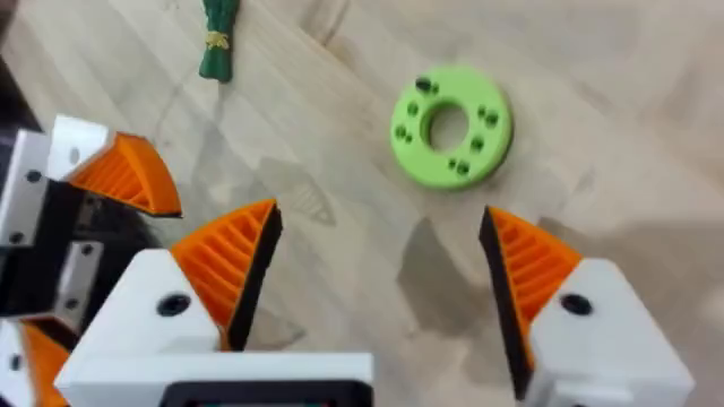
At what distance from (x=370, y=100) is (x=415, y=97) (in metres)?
0.056

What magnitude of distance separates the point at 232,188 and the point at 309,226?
0.110 m

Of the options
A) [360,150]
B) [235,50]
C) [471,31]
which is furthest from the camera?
[235,50]

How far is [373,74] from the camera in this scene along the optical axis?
358 millimetres

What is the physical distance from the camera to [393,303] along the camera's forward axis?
0.334m

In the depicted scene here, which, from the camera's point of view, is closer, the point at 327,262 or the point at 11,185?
the point at 11,185

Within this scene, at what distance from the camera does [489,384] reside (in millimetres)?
292

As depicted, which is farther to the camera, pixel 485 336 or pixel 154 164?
pixel 485 336

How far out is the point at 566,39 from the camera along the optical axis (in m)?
0.282

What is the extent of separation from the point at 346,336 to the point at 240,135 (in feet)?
0.763

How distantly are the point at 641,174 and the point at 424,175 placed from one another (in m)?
0.138

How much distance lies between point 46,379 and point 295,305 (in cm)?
18.3

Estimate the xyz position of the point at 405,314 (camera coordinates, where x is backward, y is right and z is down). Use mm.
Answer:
(-327, 31, 93)

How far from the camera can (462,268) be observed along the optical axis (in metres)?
0.308

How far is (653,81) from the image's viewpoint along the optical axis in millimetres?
256

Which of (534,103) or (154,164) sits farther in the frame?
(534,103)

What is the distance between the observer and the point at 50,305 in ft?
0.923

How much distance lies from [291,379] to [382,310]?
23.6cm

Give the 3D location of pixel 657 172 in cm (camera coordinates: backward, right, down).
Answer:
(-25.3, 17.8, -1.6)

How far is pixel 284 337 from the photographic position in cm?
38.3

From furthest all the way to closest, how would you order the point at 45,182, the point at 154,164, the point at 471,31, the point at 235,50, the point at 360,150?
1. the point at 235,50
2. the point at 360,150
3. the point at 471,31
4. the point at 45,182
5. the point at 154,164

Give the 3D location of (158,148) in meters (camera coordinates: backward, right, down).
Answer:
(-0.503, -0.253, -0.060)

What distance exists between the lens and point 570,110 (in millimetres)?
279
